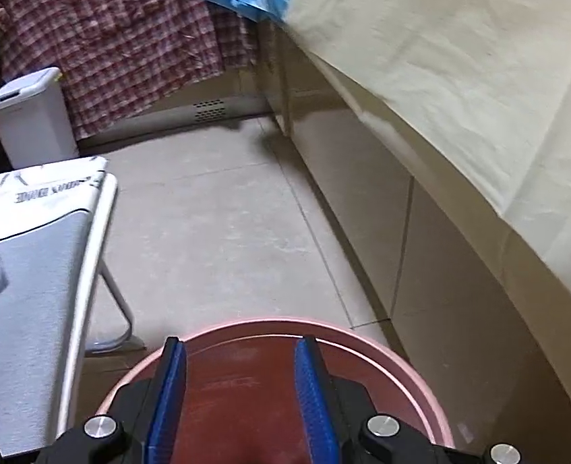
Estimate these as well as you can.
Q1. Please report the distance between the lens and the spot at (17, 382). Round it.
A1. Roughly 9in

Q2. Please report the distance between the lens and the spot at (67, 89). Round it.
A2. Roughly 44in

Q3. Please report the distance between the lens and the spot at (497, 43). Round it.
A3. Roughly 6in

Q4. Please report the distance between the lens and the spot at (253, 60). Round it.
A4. Roughly 46in

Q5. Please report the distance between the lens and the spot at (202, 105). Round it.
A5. Roughly 52in

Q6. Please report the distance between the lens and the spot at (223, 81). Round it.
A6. Roughly 50in

